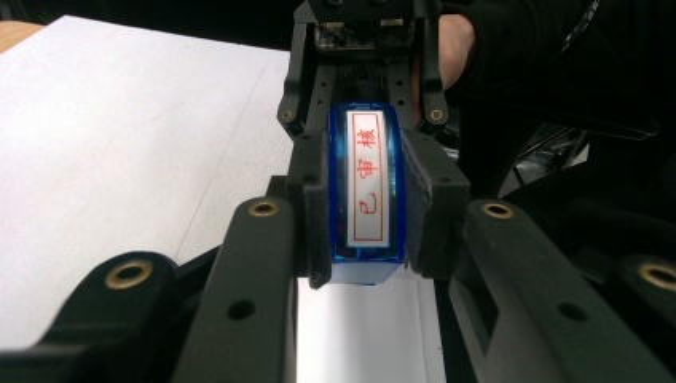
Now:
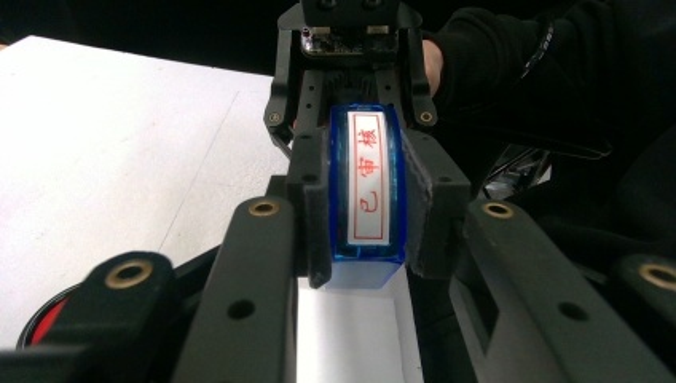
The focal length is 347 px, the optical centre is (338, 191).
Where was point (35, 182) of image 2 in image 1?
[75, 160]
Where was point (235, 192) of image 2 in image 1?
[261, 171]
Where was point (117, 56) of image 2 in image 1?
[146, 34]
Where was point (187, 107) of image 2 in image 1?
[214, 85]
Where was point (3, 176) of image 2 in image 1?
[47, 153]
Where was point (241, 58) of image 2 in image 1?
[267, 33]
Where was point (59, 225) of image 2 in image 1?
[98, 201]
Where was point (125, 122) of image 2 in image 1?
[155, 100]
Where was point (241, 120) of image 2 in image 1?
[267, 98]
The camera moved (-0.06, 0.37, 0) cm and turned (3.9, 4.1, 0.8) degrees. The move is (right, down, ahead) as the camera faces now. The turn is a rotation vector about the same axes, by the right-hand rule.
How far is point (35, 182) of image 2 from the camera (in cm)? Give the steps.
In image 1: (75, 160)
Lens distortion: small
Without the rotation = (75, 160) rotated by (-3.9, -4.1, -0.8) degrees = (34, 187)
Shift in y = 187 − 182 = 5 px, too small to triangulate
Estimated depth ≈ 29.4 cm
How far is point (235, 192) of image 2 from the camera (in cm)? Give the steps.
In image 1: (261, 171)
Lens distortion: small
Without the rotation = (261, 171) rotated by (-3.9, -4.1, -0.8) degrees = (234, 196)
Shift in y = 196 − 192 = 4 px, too small to triangulate
Estimated depth ≈ 32.6 cm
